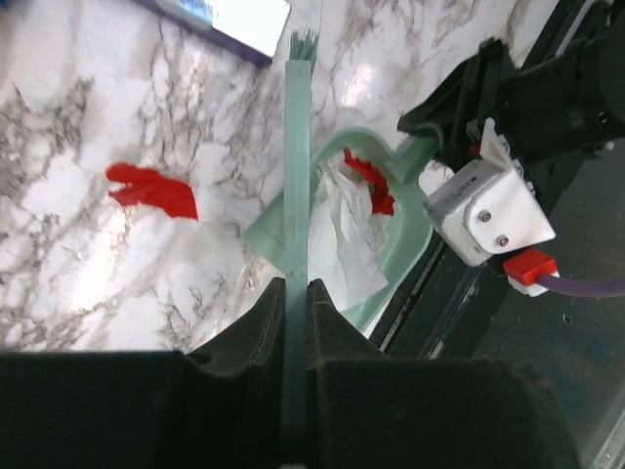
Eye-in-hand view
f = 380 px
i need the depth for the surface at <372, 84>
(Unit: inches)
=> 15.9 inches
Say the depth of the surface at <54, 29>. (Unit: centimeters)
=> 30.9 centimeters
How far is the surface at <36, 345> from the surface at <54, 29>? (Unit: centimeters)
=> 27.6 centimeters
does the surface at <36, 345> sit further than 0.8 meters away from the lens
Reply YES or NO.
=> NO
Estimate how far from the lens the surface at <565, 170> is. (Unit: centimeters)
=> 51.1 centimeters
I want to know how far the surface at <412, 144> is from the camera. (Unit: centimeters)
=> 31.0 centimeters
